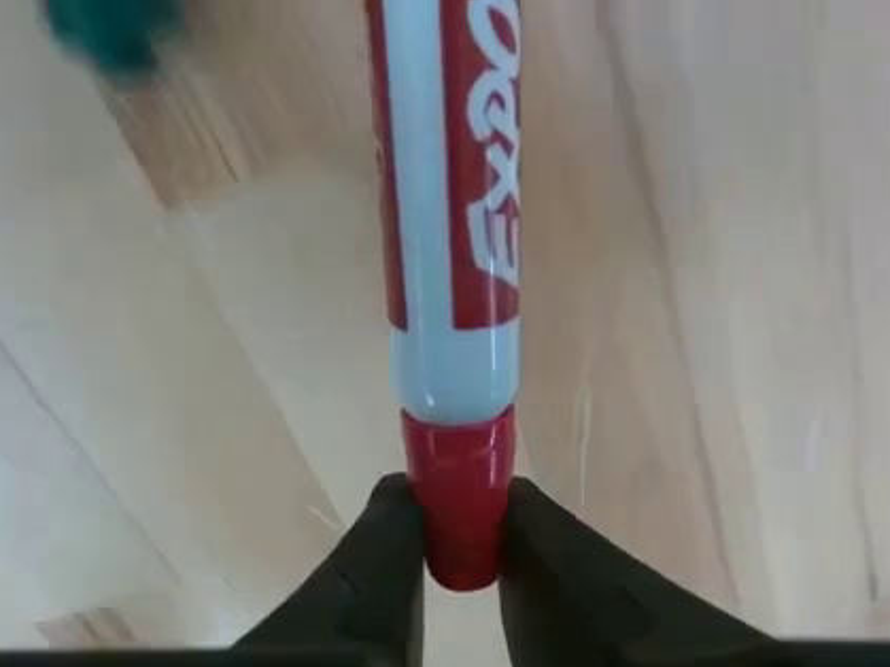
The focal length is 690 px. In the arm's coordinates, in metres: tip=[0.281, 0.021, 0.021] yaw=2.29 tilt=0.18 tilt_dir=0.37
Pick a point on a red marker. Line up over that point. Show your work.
Red marker: at (449, 272)
Where the gripper would land: (457, 499)
Offset right in the picture ≈ -0.003 m
Offset up in the picture ≈ 0.042 m
Picture right, in the arm's axes = (cos(yaw), sin(yaw)) = (cos(2.29), sin(2.29)) = (-0.659, 0.752)
Picture up, in the arm's axes = (-sin(yaw), cos(yaw)) = (-0.752, -0.659)
Move = offset right · picture right + offset up · picture up = -0.003 · (-0.659, 0.752) + 0.042 · (-0.752, -0.659) = (-0.030, -0.030) m
Target = tip + move = (0.281, 0.021) + (-0.030, -0.030) = (0.251, -0.009) m
Distance to move = √((-0.030)² + (-0.030)²) = 0.042 m
Lined up to begin with (within 0.02 m)? 0.042 ≥ 0.02, so no
